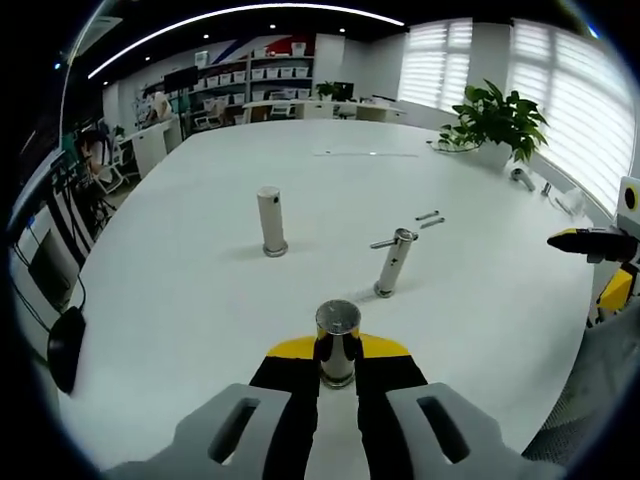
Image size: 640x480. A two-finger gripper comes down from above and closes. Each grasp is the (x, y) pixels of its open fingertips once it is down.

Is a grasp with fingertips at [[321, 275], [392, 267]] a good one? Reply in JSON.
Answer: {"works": false, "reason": "finger_hits_object"}

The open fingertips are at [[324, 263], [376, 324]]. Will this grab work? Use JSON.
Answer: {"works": false, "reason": "misses"}

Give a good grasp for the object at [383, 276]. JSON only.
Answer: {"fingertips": [[386, 248], [398, 284]]}

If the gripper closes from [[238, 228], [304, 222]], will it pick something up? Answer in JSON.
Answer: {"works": true}

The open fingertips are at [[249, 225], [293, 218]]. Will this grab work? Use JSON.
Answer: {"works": true}

